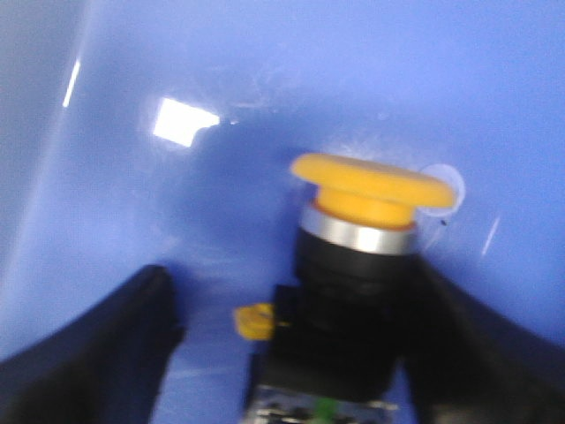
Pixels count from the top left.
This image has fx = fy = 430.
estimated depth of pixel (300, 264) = 10.2cm
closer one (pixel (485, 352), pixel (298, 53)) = pixel (485, 352)
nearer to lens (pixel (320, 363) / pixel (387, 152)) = pixel (320, 363)
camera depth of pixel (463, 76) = 12.6cm
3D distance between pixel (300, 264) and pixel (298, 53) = 6.0cm
